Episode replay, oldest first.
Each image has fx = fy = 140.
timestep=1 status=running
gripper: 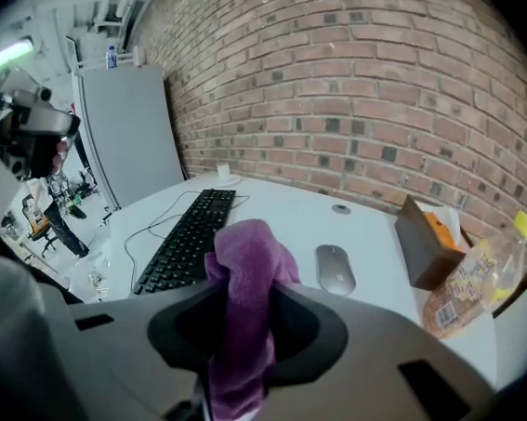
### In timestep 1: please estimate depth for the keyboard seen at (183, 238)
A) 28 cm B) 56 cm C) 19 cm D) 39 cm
A

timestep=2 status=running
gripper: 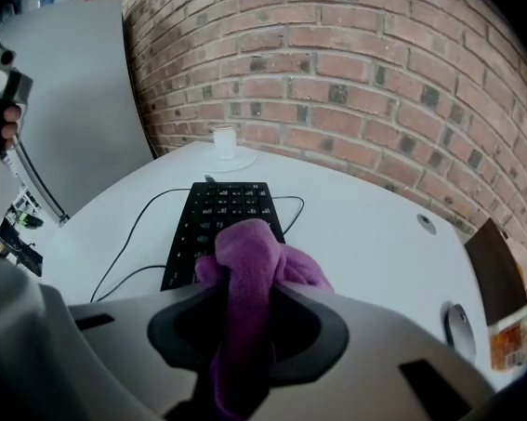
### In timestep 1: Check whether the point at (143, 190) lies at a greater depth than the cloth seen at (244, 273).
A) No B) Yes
B

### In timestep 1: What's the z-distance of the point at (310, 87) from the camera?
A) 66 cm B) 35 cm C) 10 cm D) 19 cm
B

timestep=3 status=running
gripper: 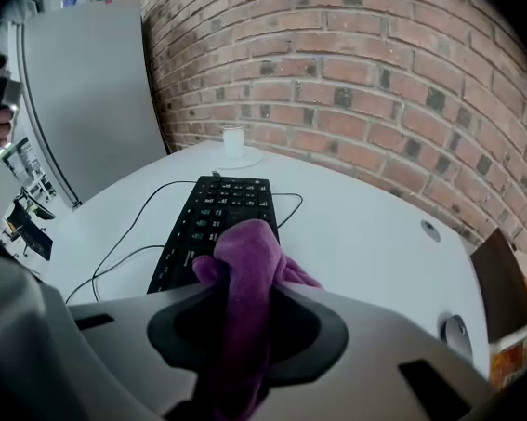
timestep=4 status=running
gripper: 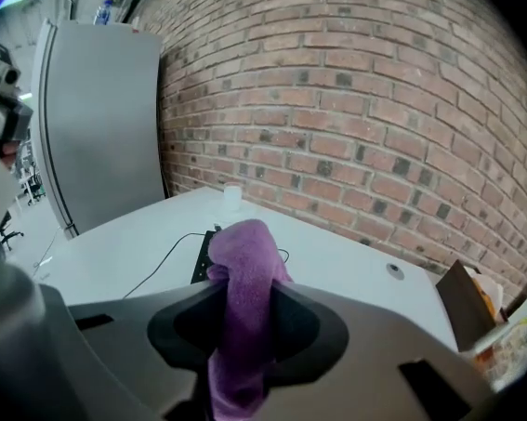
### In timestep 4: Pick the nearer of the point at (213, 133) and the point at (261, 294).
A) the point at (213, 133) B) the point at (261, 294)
B

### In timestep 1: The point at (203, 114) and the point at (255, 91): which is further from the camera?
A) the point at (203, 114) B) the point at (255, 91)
A

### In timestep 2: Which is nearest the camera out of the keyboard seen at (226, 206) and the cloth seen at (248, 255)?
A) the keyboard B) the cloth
B

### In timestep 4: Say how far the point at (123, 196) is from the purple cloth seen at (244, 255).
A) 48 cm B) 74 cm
B

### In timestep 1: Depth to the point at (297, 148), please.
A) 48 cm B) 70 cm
A

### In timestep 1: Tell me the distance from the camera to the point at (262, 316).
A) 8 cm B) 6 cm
A

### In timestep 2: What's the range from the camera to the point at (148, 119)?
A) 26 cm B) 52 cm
B

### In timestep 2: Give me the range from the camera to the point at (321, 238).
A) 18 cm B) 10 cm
A

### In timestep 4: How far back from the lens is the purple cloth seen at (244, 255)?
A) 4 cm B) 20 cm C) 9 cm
C

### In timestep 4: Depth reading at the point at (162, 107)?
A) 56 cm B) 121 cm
A

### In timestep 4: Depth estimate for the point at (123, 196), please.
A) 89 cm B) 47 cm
B

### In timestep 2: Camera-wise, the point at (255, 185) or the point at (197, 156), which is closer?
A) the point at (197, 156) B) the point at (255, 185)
B

